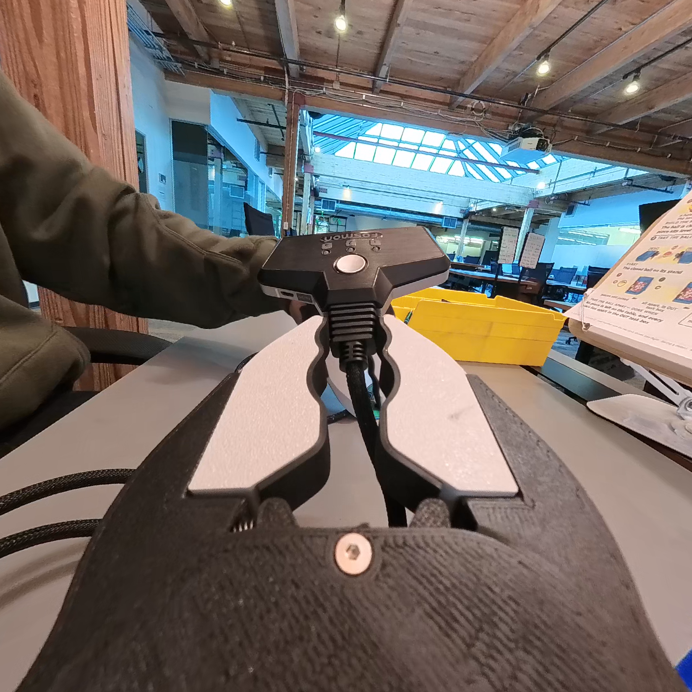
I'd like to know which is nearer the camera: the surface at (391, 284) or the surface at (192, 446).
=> The surface at (192, 446) sits closer.
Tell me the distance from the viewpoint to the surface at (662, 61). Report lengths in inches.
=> Roughly 136.0 inches from the viewpoint.
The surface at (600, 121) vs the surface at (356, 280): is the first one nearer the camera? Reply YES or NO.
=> NO
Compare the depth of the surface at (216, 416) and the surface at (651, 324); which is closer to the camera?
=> The surface at (216, 416) is nearer the lens.
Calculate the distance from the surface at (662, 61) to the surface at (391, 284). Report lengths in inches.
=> Estimated: 235.9 inches.
